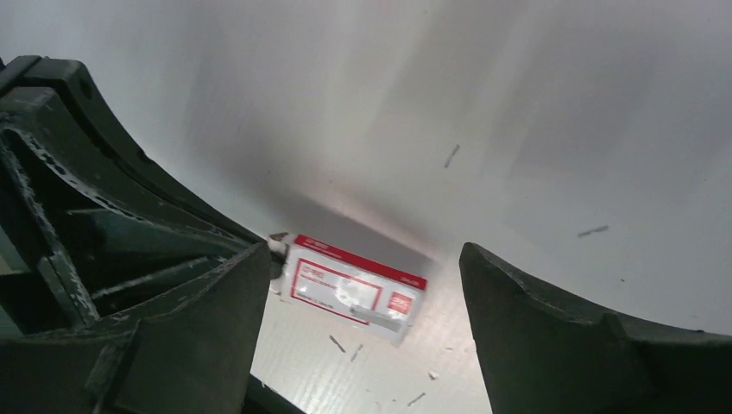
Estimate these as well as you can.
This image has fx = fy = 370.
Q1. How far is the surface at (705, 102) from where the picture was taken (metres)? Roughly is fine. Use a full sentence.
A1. The surface at (705, 102) lies at roughly 0.15 m from the camera.

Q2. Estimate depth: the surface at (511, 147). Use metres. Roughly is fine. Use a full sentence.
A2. From where the picture was taken, the surface at (511, 147) is about 0.17 m away.

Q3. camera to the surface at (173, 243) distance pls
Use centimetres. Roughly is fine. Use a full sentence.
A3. The distance between the lens and the surface at (173, 243) is 16 cm.

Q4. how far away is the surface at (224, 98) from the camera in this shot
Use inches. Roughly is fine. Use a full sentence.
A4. In camera coordinates, the surface at (224, 98) has a depth of 8 in.

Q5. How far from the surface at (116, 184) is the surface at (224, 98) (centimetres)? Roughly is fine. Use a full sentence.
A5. The vector from the surface at (224, 98) to the surface at (116, 184) has a length of 10 cm.

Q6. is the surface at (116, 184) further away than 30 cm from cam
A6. No.

